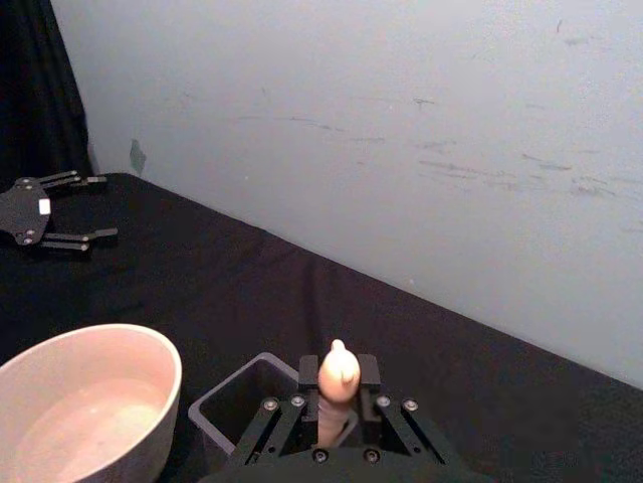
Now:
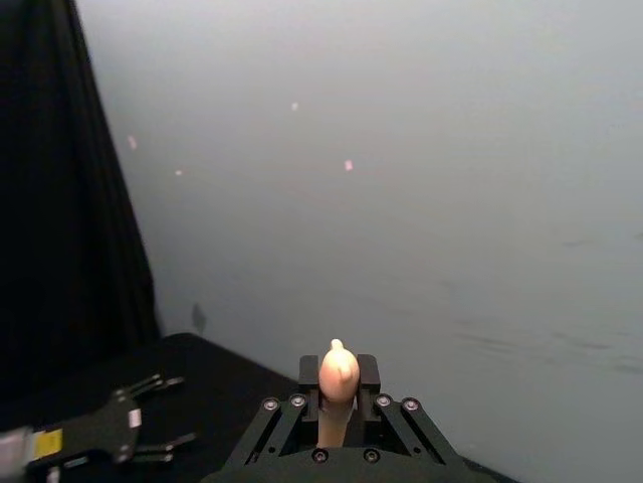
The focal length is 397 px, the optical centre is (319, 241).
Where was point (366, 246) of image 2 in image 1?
[330, 56]
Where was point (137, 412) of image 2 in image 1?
[46, 201]
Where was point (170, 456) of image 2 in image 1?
[86, 246]
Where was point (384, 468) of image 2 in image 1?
on the gripper
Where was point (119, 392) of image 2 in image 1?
[25, 181]
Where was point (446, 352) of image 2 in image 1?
[401, 182]
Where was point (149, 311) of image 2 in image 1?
[81, 149]
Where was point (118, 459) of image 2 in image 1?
[22, 241]
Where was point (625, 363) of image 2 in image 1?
[583, 185]
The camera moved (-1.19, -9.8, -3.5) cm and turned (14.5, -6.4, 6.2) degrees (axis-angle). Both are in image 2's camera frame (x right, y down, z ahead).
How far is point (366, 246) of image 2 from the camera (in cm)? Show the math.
In image 1: (330, 56)
Lens distortion: small
Corrected for the turn = (330, 56) rotated by (-14.5, 6.4, -6.2) degrees = (359, 164)
Disparity in y = 164 - 246 = -82 px
Pixels from centre = 164 - 241 = -77 px
Depth = (focal length * move down - pixels from centre * move ahead) / disparity = (397 * (-9.8) - (-77) * (-3.5)) / (-82) = (-3890.6 - 269.5) / (-82) = -4160.1 / (-82) = 50.7 cm
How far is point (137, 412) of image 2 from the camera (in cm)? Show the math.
In image 1: (46, 201)
Lens distortion: small
Corrected for the turn = (46, 201) rotated by (-14.5, 6.4, -6.2) degrees = (106, 327)
Disparity in y = 327 - 412 = -85 px
Pixels from centre = 327 - 241 = 86 px
Depth = (focal length * move down - pixels from centre * move ahead) / disparity = (397 * (-9.8) - 86 * (-3.5)) / (-85) = (-3890.6 - (-301)) / (-85) = -3589.6 / (-85) = 42.2 cm
